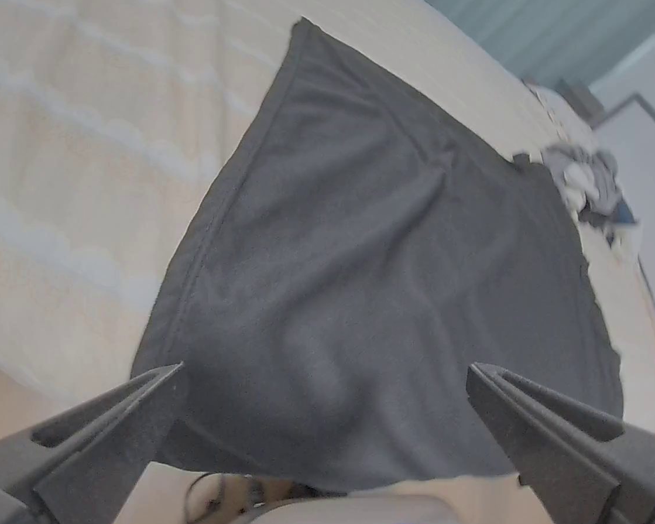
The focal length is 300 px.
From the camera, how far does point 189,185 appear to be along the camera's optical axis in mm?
159

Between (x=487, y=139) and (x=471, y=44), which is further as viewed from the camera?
(x=471, y=44)

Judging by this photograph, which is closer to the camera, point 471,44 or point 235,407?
point 235,407

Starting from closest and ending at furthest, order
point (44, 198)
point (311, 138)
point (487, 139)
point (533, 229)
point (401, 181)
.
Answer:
point (44, 198) → point (311, 138) → point (401, 181) → point (533, 229) → point (487, 139)

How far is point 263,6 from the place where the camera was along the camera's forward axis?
0.922 feet

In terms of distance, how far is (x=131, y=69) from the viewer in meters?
0.162

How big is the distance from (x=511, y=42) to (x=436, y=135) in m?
1.650

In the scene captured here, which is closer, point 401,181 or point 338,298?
point 338,298

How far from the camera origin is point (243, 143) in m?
0.184

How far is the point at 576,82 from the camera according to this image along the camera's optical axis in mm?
1348

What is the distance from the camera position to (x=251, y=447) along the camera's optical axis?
132 millimetres

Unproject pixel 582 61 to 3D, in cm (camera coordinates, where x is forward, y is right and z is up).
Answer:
(121.8, 152.7, 112.6)

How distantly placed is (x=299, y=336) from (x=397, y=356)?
0.213 feet

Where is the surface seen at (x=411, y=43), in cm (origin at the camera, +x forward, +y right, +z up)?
(48.9, 16.7, 42.2)

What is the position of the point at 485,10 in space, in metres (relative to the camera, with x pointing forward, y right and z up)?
(1.132, 0.830, 1.268)

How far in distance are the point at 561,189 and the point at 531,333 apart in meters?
0.471

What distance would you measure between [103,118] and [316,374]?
0.623 ft

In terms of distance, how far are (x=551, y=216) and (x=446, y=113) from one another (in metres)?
0.263

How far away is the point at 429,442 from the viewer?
0.578 feet

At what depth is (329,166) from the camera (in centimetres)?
21.3

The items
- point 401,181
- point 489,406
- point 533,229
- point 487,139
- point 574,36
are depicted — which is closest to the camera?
point 489,406

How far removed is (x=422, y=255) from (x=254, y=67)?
21.3 cm

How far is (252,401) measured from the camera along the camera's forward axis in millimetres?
136
